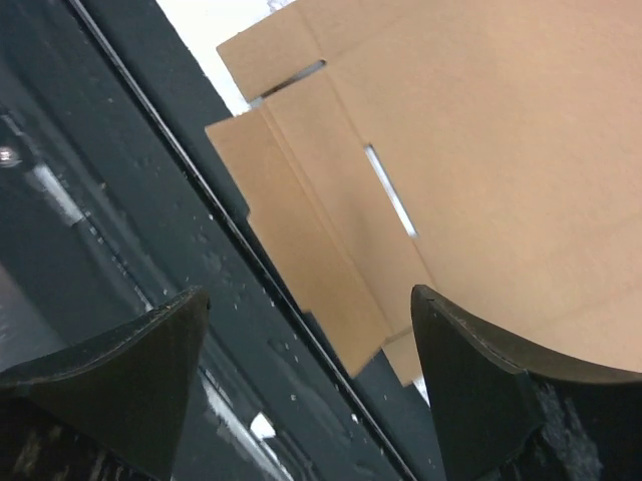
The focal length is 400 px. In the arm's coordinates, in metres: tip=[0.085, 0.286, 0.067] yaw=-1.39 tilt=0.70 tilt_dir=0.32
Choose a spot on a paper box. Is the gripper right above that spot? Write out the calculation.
Paper box: pixel (451, 150)
Going straight down, the gripper lands at: (323, 263)
Offset right in the image ≈ 0.062 m
Offset up in the image ≈ 0.054 m
Image right, in the arm's axes = (cos(yaw), sin(yaw)) = (cos(-1.39), sin(-1.39)) = (0.180, -0.984)
Image up, in the arm's axes = (-sin(yaw), cos(yaw)) = (0.984, 0.180)
Move = offset right × image right + offset up × image up = 0.062 × (0.180, -0.984) + 0.054 × (0.984, 0.180) = (0.064, -0.051) m
New position = tip + move = (0.085, 0.286) + (0.064, -0.051) = (0.149, 0.235) m
Distance to move = √(0.064² + (-0.051)²) = 0.082 m
Lined up (within 0.02 m)? 0.082 ≥ 0.02, so no
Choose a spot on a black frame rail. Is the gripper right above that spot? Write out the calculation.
Black frame rail: pixel (120, 200)
Going straight down, the gripper lands at: (323, 263)
Offset right in the image ≈ -0.109 m
Offset up in the image ≈ 0.032 m
Image right, in the arm's axes = (cos(yaw), sin(yaw)) = (cos(-1.39), sin(-1.39)) = (0.180, -0.984)
Image up, in the arm's axes = (-sin(yaw), cos(yaw)) = (0.984, 0.180)
Move = offset right × image right + offset up × image up = -0.109 × (0.180, -0.984) + 0.032 × (0.984, 0.180) = (0.012, 0.113) m
New position = tip + move = (0.085, 0.286) + (0.012, 0.113) = (0.097, 0.399) m
Distance to move = √(0.012² + 0.113²) = 0.114 m
Lined up (within 0.02 m)? 0.114 ≥ 0.02, so no
